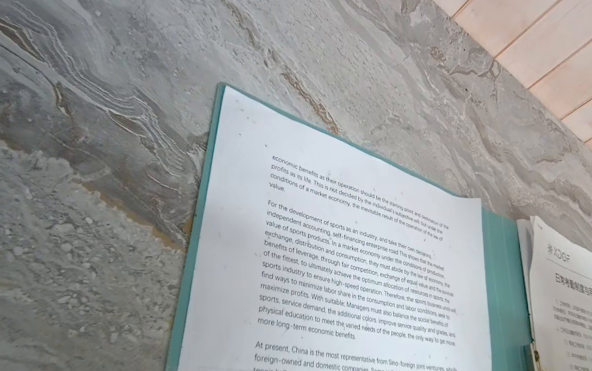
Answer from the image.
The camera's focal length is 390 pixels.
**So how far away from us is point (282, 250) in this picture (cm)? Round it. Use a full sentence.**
From the viewpoint of this photo, point (282, 250) is 21 centimeters away.

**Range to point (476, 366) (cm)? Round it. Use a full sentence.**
Looking through the camera, point (476, 366) is about 24 centimeters away.

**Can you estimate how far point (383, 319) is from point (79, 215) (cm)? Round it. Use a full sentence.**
Going straight from point (79, 215) to point (383, 319) covers 16 centimeters.

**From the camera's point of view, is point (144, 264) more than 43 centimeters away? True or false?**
False.

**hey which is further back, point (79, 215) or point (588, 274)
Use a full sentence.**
Of point (79, 215) and point (588, 274), the camera is farther from point (588, 274).

